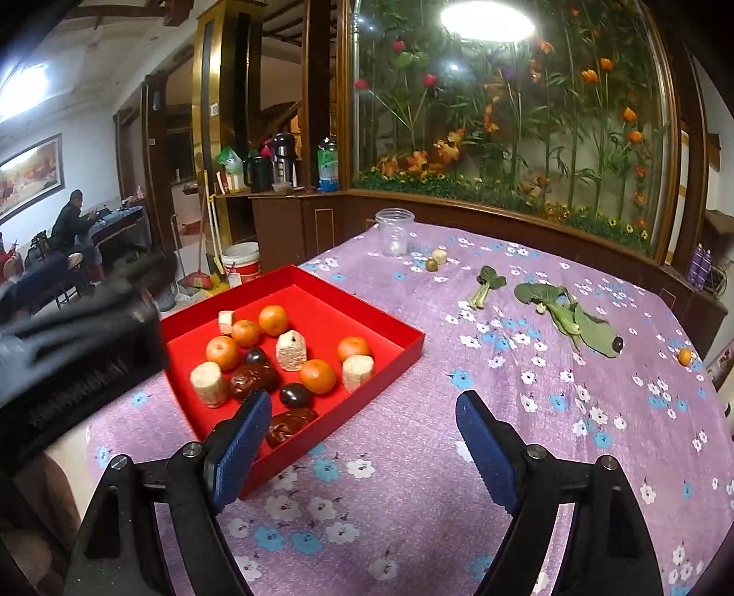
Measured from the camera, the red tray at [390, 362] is 254 mm away.
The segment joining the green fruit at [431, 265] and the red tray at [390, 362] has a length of 295 mm.
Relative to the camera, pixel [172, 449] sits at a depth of 192 mm.
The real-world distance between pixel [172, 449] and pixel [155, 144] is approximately 3838 mm.
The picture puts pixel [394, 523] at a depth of 157 mm.
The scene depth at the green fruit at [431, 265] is 496 mm.
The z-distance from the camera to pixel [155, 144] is 2245 mm.
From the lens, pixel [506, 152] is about 1059 mm away.
